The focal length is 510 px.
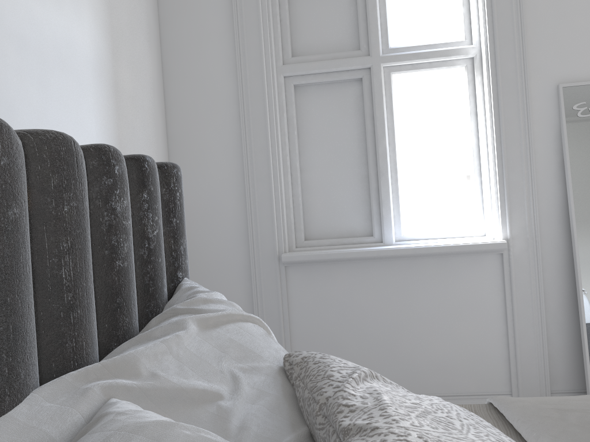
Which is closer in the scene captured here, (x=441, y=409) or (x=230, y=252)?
(x=441, y=409)

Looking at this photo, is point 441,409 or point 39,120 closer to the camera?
point 441,409

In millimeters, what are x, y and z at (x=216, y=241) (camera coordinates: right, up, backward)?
(-411, -116, -2669)

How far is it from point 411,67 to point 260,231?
3.77ft

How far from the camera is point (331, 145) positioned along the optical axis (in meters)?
2.75

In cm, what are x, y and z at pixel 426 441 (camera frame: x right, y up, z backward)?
(16, -27, -61)

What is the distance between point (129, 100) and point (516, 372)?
7.29ft

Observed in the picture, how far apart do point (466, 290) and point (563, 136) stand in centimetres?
87

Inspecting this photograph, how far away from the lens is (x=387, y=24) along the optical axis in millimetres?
2650

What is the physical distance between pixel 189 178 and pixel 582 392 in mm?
2216

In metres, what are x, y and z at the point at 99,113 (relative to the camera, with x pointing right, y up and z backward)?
(-0.76, 0.41, -1.98)

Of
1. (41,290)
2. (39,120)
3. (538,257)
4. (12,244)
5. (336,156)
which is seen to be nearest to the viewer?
(12,244)

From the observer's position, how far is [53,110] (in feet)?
5.49

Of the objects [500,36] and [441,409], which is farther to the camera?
[500,36]

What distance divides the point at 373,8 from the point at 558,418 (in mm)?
2202

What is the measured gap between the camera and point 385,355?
258 centimetres

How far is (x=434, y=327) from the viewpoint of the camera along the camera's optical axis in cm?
255

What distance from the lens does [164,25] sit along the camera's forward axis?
269cm

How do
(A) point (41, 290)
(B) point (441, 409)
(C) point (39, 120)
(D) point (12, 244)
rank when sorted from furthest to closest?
(C) point (39, 120) → (B) point (441, 409) → (A) point (41, 290) → (D) point (12, 244)

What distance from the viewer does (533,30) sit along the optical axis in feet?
8.12

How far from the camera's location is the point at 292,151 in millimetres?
2714

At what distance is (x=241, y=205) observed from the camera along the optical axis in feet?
8.70

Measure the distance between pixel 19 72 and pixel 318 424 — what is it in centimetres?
135
